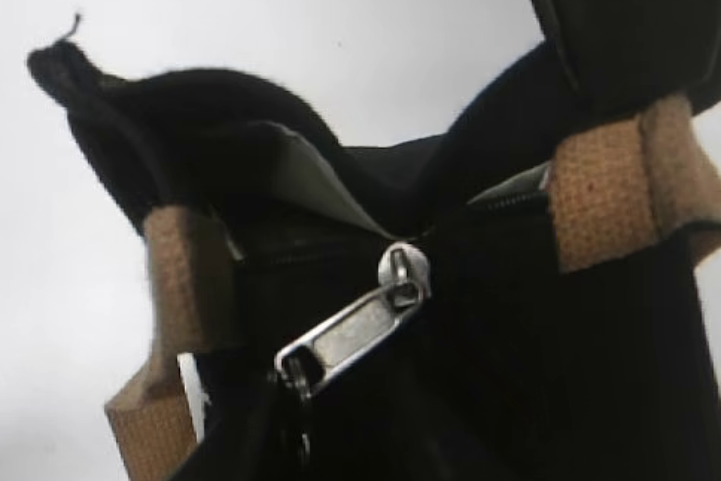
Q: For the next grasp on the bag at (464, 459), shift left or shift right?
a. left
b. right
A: b
